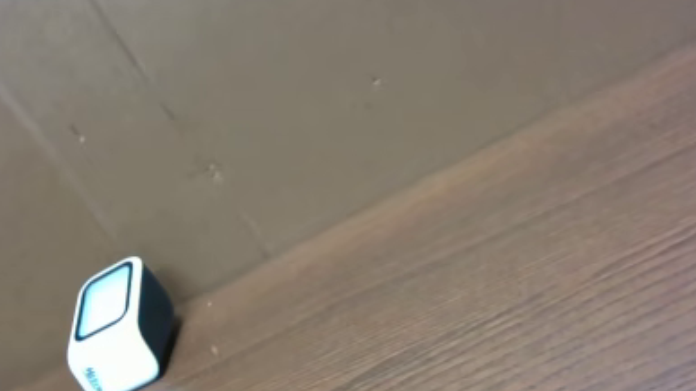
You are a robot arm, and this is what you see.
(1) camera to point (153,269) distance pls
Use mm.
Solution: Approx. 665 millimetres
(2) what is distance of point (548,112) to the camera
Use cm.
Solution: Approx. 60.4 centimetres
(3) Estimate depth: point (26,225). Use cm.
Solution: Approx. 63.9 centimetres
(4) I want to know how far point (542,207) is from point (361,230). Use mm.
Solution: Approx. 188 millimetres
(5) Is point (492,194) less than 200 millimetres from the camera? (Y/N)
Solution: N
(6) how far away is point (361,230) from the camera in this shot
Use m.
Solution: Approx. 0.599 metres
